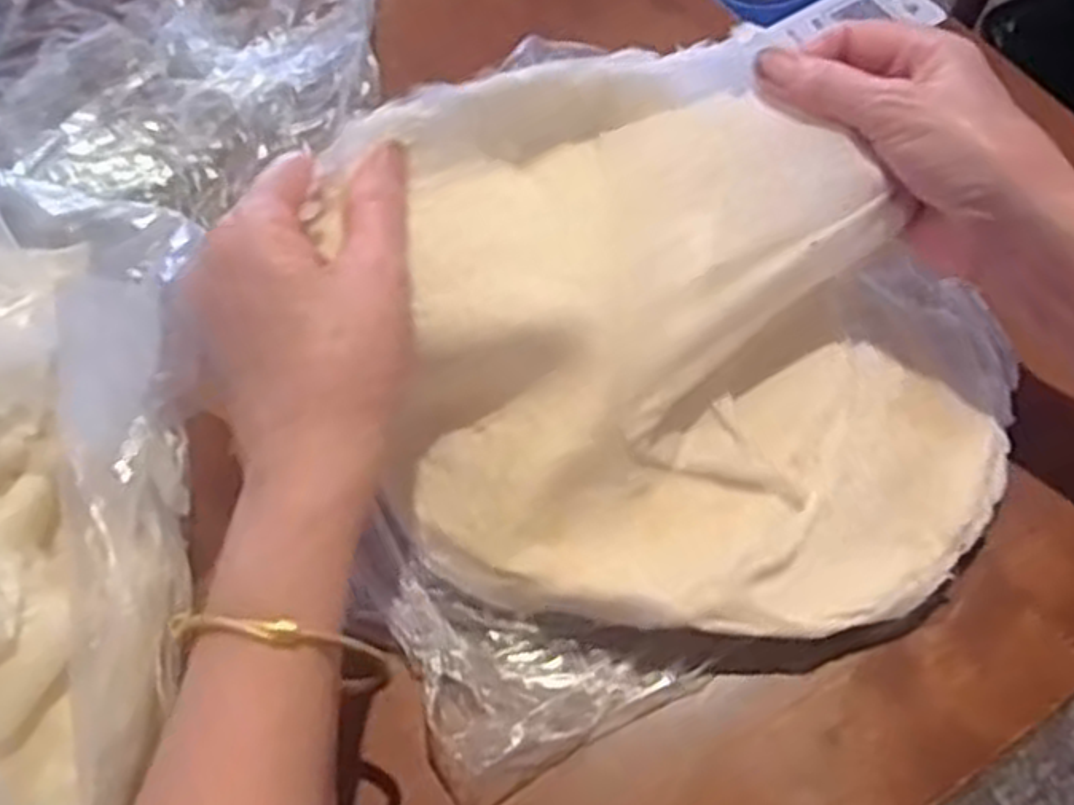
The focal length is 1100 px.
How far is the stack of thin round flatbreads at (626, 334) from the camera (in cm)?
40.1
